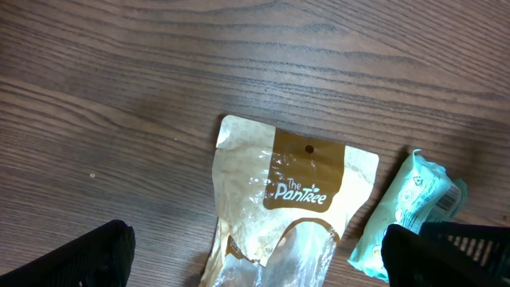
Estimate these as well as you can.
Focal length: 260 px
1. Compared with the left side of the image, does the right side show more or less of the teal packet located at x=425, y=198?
More
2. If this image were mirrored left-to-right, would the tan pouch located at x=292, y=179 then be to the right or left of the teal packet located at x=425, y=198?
Right
